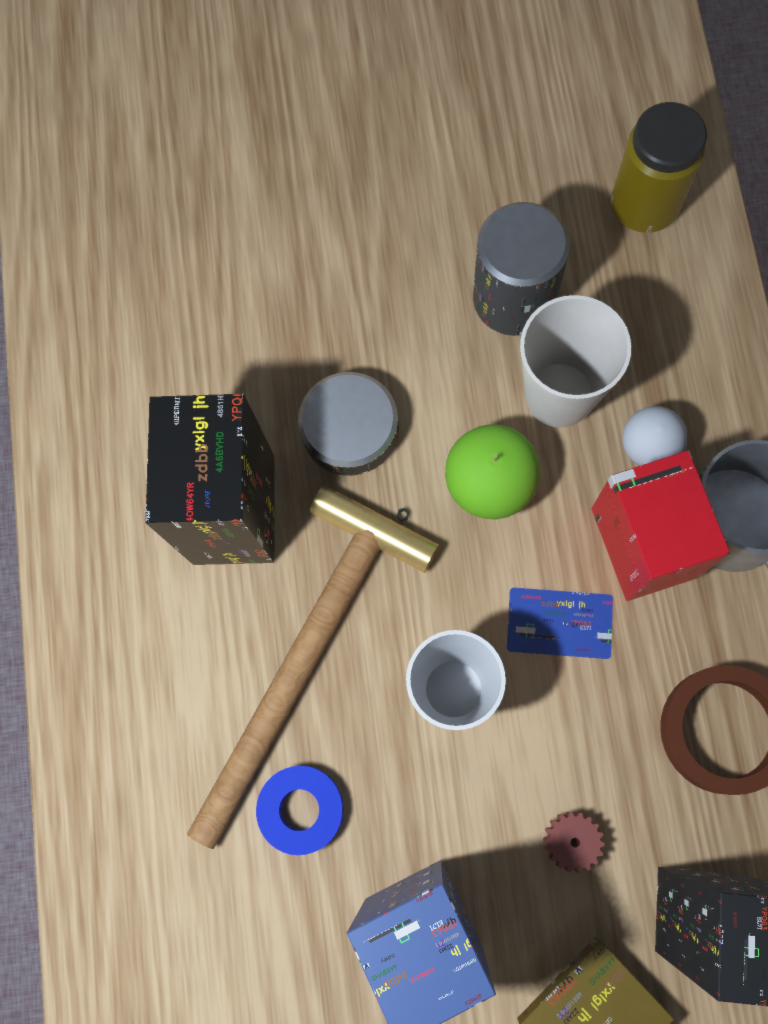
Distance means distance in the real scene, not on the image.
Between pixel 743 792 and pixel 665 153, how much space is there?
20.10 inches

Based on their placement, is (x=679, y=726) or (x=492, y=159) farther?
(x=492, y=159)

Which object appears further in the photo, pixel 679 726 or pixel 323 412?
pixel 323 412

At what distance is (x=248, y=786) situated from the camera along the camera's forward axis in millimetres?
903

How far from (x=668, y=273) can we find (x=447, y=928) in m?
0.602

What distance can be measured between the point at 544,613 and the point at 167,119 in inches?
22.94

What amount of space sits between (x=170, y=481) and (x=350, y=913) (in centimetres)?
37.2

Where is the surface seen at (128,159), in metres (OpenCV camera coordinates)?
(-0.240, -0.332, 1.041)

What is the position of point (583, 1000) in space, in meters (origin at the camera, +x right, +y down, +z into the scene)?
(0.150, 0.366, 0.829)

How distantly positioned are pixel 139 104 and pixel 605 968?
86.3 centimetres

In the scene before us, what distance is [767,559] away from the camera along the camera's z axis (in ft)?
2.897

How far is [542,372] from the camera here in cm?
97.0

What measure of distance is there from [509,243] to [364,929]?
526 mm

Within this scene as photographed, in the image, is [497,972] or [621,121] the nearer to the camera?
[497,972]

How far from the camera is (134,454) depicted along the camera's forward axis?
0.973 m

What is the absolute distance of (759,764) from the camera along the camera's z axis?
2.914ft

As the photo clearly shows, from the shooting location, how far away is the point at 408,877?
0.870m

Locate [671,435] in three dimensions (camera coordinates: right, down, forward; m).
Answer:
(0.235, -0.062, 0.903)

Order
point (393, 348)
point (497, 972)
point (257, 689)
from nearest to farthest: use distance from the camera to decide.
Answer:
point (497, 972)
point (257, 689)
point (393, 348)

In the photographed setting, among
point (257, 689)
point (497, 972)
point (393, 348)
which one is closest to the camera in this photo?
point (497, 972)

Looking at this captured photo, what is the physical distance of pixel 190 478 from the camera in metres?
0.795

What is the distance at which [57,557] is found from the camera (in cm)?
95.5

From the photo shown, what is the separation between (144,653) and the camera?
93.2 cm
